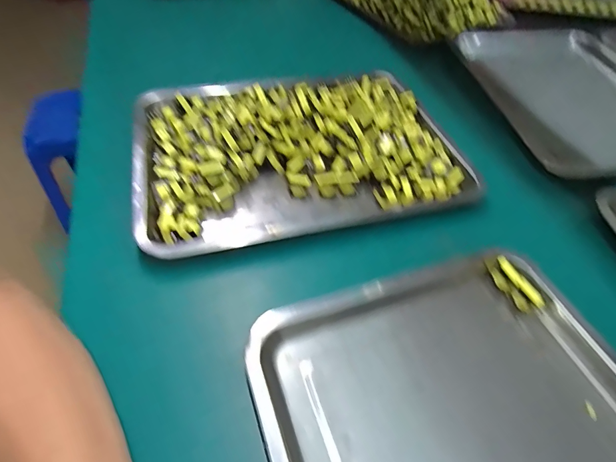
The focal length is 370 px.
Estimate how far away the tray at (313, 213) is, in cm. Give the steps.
Edges: (132, 217), (480, 175)
Actual size ≈ 43.4 cm
Apparent size = √((480 − 132)² + (217 − 175)²) = 351 px
Distance from the camera = focal length × actual size ÷ apparent size = 370 × 43.4 ÷ 351 = 45.7 cm
